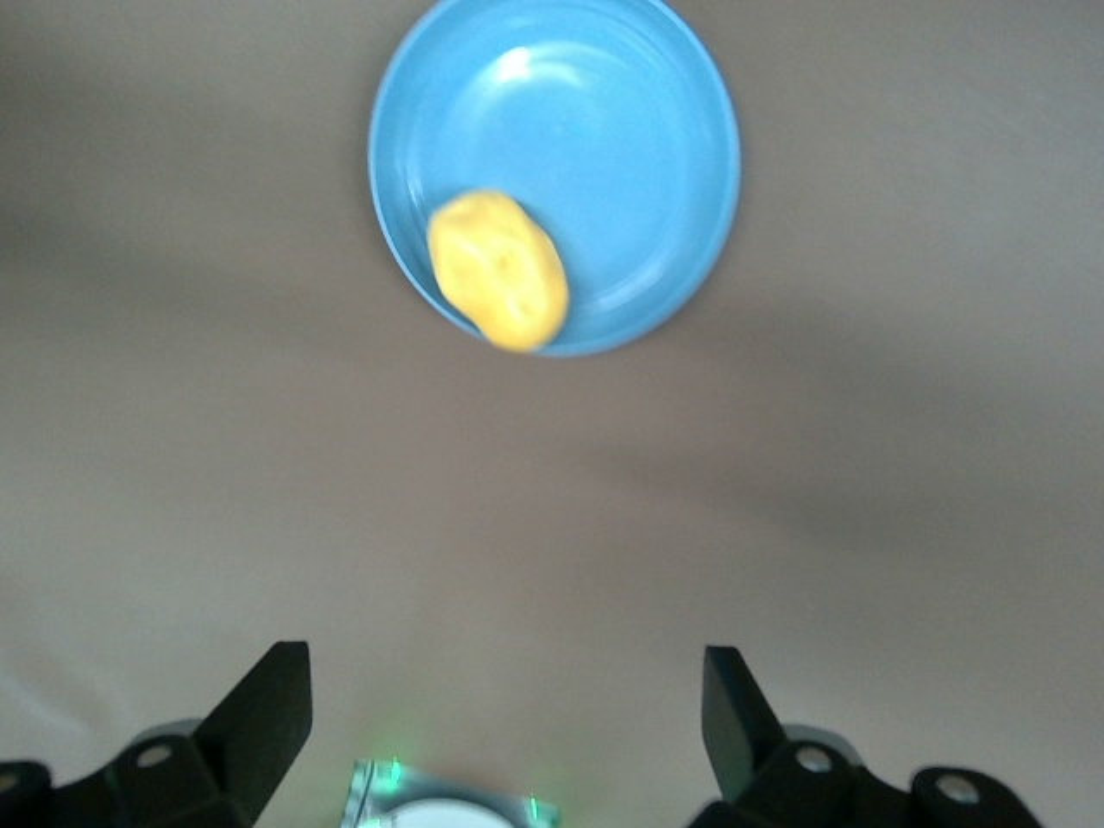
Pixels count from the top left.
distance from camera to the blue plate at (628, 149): 14.4 in
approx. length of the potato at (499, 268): 3.6 in
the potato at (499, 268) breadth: 2.5 in
